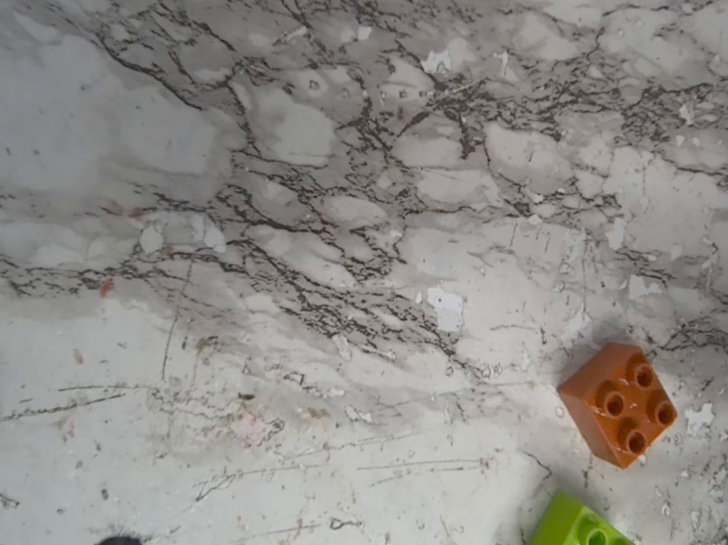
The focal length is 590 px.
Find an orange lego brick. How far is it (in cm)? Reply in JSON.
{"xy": [615, 396], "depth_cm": 21.9}
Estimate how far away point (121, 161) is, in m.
0.192
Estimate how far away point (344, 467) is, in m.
0.207
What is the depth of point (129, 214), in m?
0.192
